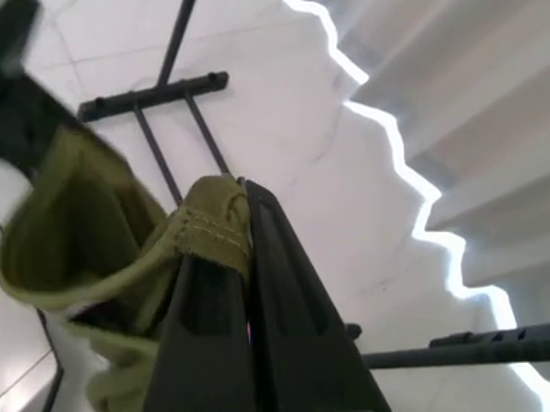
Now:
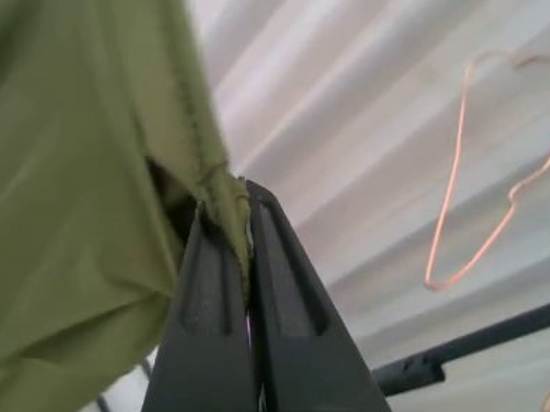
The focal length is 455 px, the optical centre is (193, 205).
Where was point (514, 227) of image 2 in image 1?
out of view
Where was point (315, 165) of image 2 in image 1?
[502, 43]
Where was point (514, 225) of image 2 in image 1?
out of view
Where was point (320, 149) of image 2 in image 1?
[511, 21]
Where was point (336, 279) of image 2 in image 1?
[517, 190]
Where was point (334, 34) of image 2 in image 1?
out of view
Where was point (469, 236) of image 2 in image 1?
out of view
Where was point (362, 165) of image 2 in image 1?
out of view
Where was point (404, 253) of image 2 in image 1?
out of view
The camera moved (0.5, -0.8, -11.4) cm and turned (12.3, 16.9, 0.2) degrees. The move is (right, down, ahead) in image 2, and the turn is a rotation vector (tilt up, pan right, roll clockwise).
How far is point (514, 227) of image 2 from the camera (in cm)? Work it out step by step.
In image 1: out of view, so can't triangulate
Depth ≈ 98.4 cm
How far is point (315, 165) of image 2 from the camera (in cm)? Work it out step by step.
In image 1: (502, 43)
Lens distortion: too large to triangulate
Depth ≈ 131.0 cm
